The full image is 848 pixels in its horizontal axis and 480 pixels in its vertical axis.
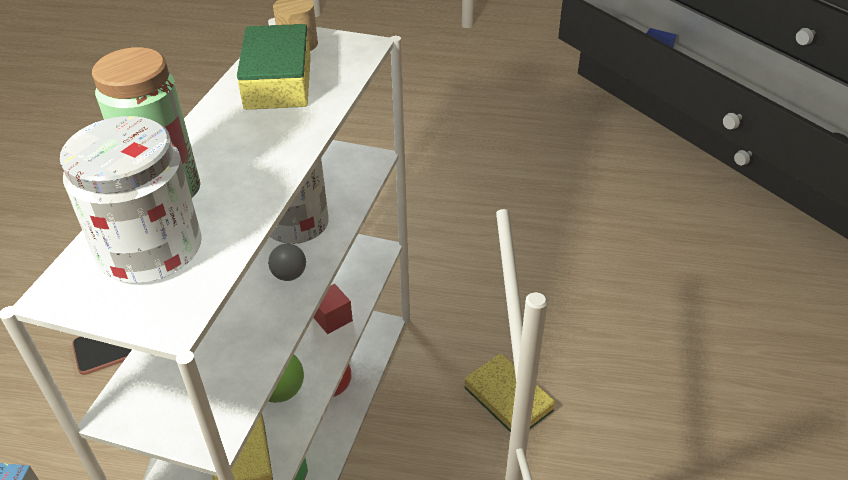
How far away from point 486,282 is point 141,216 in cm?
78.8

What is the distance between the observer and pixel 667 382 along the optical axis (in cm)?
115.4

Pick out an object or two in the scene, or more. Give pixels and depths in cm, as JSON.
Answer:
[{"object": "block", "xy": [334, 310], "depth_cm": 98.9}, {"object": "ball", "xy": [287, 262], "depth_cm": 82.7}]

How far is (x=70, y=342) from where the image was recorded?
4.001 feet

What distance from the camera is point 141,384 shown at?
0.76 meters

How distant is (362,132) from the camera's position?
1.61 metres

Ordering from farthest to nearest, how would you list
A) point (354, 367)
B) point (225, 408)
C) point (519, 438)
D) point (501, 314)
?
point (501, 314)
point (354, 367)
point (519, 438)
point (225, 408)

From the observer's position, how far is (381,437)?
109.1 centimetres

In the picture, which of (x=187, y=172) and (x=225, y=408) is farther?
(x=225, y=408)

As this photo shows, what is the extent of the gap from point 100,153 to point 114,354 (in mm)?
695

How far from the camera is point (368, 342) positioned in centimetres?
120.4

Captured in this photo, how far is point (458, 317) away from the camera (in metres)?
1.25

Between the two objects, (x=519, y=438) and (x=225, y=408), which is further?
(x=519, y=438)

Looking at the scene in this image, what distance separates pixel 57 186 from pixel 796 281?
1319mm

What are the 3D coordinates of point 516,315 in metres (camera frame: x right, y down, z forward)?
(0.091, 0.074, 0.786)

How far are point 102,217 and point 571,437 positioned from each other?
0.73 meters

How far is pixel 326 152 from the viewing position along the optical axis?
3.346 feet

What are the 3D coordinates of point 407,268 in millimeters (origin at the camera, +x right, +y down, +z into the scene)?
(-24, 41, 1159)
